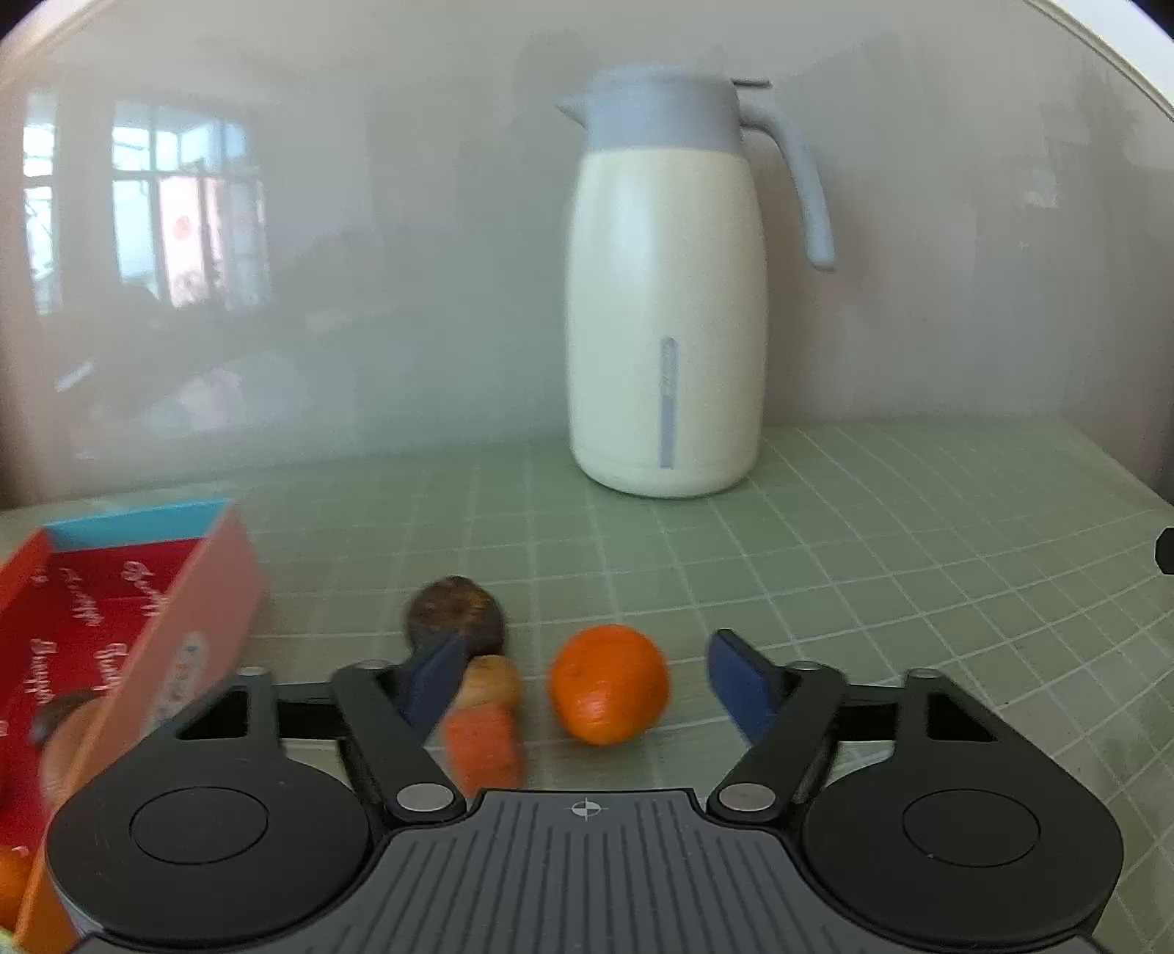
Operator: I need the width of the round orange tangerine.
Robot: 4.0 cm
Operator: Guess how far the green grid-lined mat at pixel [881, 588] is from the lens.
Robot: 25.2 cm
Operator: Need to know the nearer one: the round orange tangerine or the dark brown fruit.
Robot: the round orange tangerine
